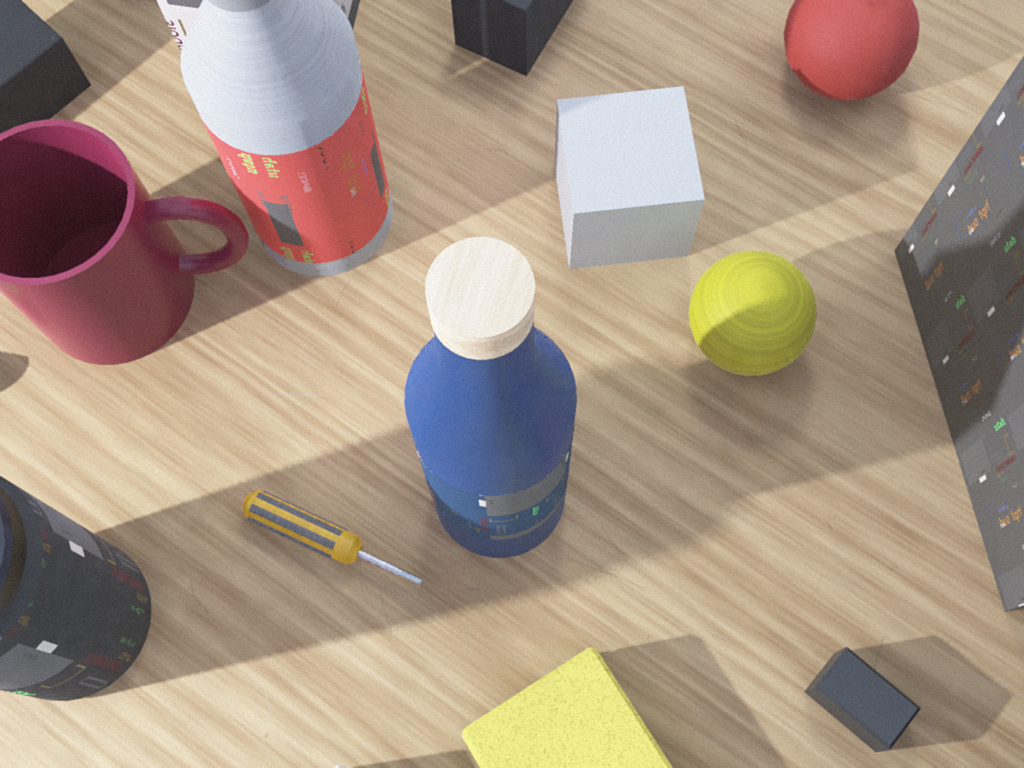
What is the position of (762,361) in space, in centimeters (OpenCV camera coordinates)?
(11.0, -1.0, 52.4)

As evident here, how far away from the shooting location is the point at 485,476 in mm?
403

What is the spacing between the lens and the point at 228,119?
454 mm

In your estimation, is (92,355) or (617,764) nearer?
(617,764)

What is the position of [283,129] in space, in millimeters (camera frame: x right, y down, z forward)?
(-87, -97, 456)

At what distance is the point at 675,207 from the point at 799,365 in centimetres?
9.9

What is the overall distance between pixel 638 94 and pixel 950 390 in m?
0.20

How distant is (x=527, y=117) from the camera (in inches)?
23.98

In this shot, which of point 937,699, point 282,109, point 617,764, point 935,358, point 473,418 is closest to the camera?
point 473,418

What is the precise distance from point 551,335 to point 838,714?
212 mm

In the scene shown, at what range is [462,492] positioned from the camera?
1.407 ft

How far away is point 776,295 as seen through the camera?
0.51 metres

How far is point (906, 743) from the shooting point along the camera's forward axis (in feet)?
1.66

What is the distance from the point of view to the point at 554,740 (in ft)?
1.58

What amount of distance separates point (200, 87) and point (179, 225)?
150mm

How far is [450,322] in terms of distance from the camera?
0.32m

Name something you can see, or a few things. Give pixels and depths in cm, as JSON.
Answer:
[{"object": "block", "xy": [862, 700], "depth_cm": 48.9}, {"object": "bottle", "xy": [491, 403], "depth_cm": 37.2}]
